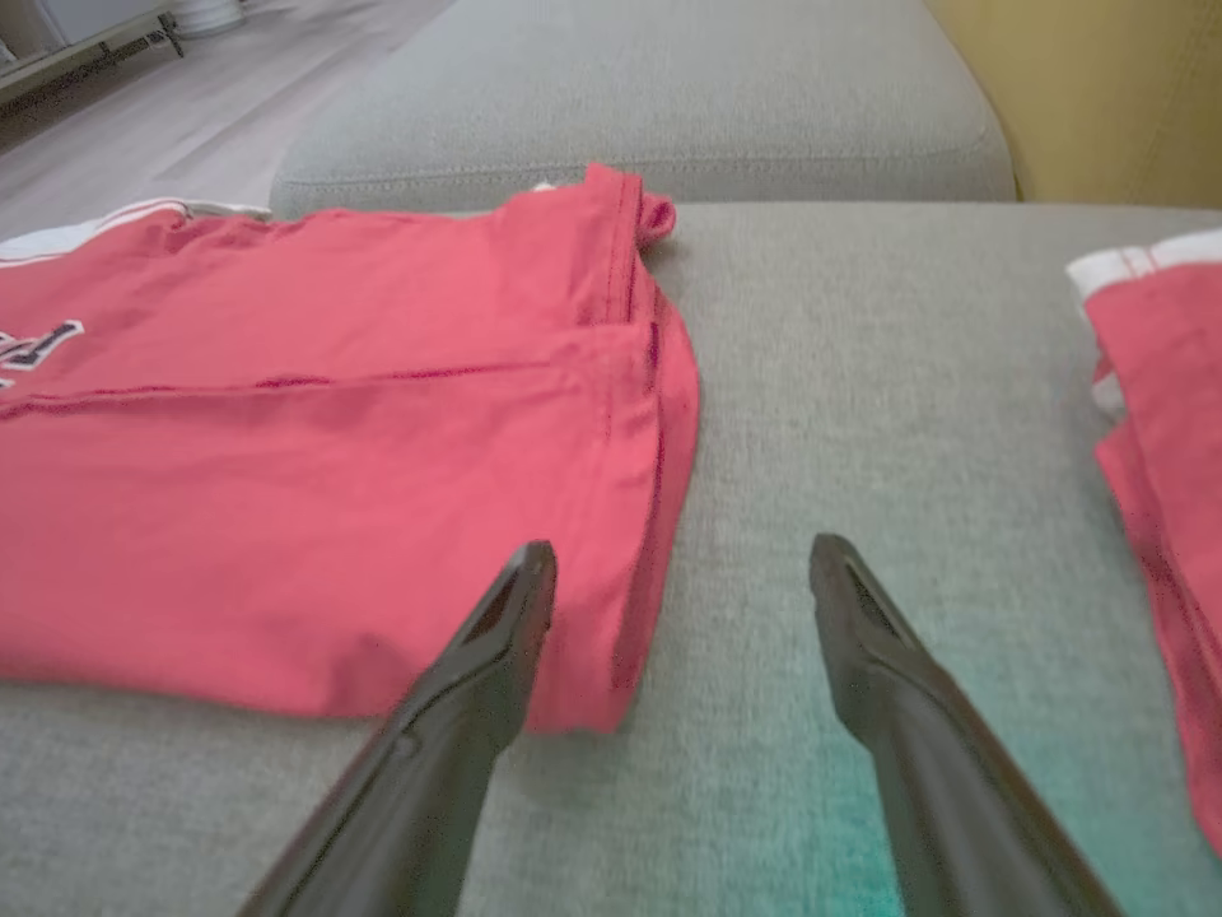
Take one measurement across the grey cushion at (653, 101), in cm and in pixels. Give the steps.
Physical span ≈ 48.1 cm
Opposite edges: (328, 109), (981, 94)
Span in pixels = √((981 - 328)² + (109 - 94)²) = 653 px
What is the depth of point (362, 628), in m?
0.124
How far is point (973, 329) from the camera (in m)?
0.186
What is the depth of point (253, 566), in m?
0.137
